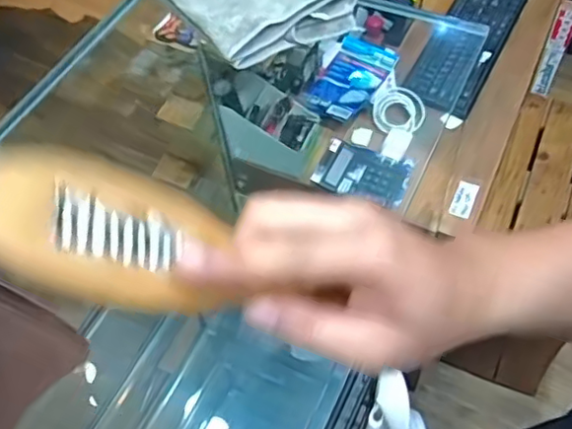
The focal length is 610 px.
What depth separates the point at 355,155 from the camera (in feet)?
3.523

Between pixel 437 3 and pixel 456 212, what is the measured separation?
1.866 feet

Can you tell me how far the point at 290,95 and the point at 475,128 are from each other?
0.363m

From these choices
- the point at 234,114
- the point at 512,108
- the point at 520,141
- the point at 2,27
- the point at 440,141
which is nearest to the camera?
the point at 234,114

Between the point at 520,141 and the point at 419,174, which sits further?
the point at 520,141

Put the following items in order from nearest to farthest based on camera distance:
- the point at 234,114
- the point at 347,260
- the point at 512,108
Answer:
the point at 347,260
the point at 234,114
the point at 512,108

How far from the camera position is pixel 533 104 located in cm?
156.5

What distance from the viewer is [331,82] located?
3.834ft

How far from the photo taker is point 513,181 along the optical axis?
1.427 meters

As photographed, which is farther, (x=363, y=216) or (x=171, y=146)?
(x=171, y=146)

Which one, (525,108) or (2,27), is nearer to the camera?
(525,108)

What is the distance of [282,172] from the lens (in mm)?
1088

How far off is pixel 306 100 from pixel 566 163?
0.746m

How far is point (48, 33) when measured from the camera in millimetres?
2535

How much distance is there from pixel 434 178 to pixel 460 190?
0.179 feet

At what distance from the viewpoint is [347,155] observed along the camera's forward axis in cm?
107.4

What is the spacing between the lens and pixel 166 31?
926 millimetres

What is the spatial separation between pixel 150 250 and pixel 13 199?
5.6cm

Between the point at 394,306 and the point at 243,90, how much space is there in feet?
2.678

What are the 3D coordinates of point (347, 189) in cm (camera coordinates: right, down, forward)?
(10.6, -4.2, 103.7)

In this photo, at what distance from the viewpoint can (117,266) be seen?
9.23 inches

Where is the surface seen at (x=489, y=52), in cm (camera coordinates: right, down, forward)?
(41.2, -32.7, 121.4)

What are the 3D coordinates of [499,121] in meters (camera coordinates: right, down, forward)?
(0.426, -0.185, 1.198)
